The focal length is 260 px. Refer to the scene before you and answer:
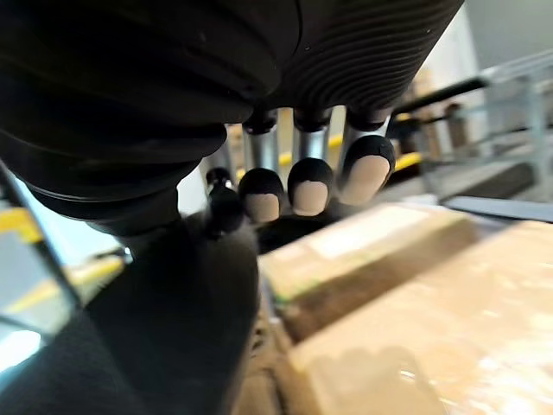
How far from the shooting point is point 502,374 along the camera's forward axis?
102 millimetres

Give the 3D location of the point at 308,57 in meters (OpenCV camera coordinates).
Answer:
(0.010, -0.043, 0.069)

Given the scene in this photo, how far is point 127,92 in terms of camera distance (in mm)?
49

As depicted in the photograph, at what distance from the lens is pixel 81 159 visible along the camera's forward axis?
6.7cm

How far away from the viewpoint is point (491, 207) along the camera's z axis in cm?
22.7

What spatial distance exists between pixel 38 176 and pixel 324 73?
85 mm

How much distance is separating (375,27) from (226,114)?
0.134 feet

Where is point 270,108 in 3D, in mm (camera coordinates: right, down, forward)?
(0, -40, 94)

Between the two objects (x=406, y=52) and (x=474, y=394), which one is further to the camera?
(x=474, y=394)

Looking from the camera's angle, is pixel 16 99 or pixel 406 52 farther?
pixel 406 52

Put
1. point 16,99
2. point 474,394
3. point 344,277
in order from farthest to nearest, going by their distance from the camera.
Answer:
point 344,277, point 474,394, point 16,99

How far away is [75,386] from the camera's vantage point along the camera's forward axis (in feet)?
0.23

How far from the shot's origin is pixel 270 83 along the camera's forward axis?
0.07 metres

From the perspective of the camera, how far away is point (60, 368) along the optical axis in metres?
0.07

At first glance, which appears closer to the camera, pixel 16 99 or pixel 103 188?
pixel 16 99

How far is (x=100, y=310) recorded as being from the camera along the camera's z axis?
8.8 cm

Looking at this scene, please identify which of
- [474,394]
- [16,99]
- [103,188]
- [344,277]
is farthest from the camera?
[344,277]

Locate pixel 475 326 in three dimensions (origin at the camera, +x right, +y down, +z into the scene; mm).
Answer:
(101, 53, 126)

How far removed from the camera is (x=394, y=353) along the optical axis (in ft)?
0.42

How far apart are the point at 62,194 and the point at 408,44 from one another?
0.10 metres

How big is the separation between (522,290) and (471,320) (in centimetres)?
3.4

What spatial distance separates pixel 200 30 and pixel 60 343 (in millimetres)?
94

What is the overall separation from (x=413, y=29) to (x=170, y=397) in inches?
4.77
